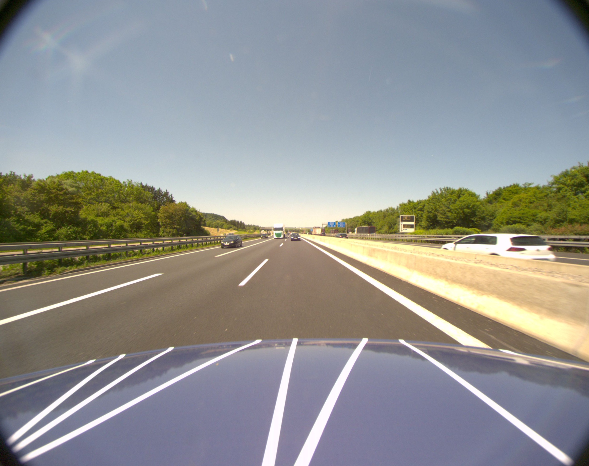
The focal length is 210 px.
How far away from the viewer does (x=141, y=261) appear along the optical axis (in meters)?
14.1

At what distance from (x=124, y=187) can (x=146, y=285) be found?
65715 millimetres

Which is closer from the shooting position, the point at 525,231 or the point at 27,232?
the point at 525,231

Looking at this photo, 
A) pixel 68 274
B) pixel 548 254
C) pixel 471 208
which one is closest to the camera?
pixel 548 254

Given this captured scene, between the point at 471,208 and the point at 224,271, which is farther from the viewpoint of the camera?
the point at 471,208

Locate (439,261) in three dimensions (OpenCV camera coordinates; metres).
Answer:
(5.00, 0.92, 7.19)

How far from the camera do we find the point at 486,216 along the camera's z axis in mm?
43667

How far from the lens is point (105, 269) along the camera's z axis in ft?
37.2

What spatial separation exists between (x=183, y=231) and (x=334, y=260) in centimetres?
5112

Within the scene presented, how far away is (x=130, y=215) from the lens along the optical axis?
38051 mm

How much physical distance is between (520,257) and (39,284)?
1748cm

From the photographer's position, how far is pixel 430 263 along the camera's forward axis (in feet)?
21.9

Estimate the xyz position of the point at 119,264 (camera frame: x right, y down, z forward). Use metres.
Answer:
(-10.49, 1.72, 12.35)

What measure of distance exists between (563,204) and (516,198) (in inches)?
484

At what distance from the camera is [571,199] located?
3463cm

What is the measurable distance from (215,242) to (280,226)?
942 inches

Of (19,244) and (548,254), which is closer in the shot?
(548,254)

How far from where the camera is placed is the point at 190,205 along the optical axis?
190 feet

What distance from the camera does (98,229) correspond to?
29.8 metres

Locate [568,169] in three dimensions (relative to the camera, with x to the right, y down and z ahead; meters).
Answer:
(46.83, -11.26, 35.55)

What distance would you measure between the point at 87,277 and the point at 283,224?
47630 mm

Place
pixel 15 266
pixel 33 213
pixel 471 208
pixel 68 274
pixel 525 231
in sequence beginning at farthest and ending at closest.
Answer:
pixel 471 208 → pixel 33 213 → pixel 525 231 → pixel 68 274 → pixel 15 266

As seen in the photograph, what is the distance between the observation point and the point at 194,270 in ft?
32.2
